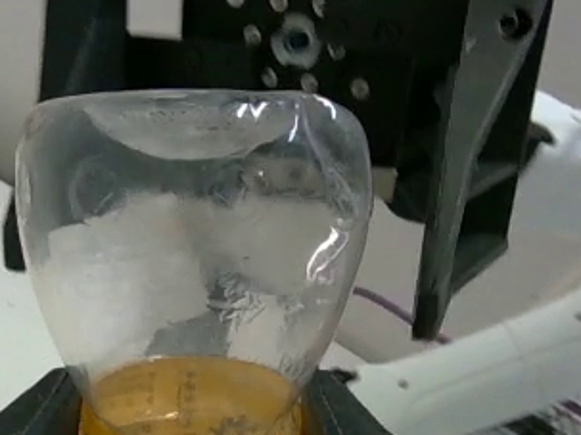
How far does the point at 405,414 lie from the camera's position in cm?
49.0

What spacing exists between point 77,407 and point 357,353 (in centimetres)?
77.6

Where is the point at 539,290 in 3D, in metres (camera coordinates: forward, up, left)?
(0.822, -0.079, -0.264)

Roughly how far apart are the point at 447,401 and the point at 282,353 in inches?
15.37

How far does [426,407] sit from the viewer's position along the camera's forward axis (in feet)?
1.603

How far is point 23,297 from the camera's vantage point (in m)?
0.637

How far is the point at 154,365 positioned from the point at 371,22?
0.147 m

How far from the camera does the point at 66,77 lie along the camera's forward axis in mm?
210

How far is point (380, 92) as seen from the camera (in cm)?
24.1

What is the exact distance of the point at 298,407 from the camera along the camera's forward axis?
126mm

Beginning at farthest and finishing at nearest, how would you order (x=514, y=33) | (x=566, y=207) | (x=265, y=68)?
(x=566, y=207)
(x=265, y=68)
(x=514, y=33)

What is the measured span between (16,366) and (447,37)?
467 mm

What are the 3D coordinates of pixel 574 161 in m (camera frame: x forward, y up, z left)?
(0.368, 0.025, -0.132)

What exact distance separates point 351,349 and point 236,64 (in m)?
0.687

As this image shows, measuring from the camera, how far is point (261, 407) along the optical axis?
0.394ft

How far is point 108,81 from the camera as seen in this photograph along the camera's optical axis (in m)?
0.211

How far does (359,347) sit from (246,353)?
782 millimetres

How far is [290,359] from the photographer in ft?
0.406

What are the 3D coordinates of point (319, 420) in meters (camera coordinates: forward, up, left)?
(0.113, -0.031, -0.004)

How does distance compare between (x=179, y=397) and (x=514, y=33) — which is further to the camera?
(x=514, y=33)

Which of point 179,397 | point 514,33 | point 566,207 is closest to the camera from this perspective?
point 179,397
